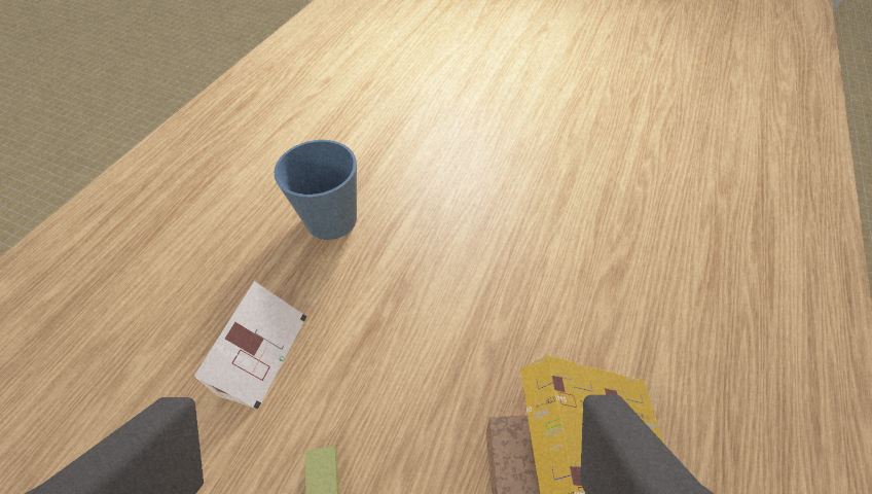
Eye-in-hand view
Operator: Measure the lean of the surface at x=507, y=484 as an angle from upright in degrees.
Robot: 90°
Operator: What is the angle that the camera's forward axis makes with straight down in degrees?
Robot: 37°
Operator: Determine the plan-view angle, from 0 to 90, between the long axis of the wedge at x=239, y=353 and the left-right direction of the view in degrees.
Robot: 73°
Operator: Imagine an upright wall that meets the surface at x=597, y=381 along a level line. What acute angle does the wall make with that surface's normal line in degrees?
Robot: 34°
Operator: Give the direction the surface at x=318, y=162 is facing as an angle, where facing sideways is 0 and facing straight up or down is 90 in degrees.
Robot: 9°
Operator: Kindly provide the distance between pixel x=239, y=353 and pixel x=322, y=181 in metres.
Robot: 0.20 m
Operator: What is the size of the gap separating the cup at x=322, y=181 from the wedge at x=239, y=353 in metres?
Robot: 0.08 m
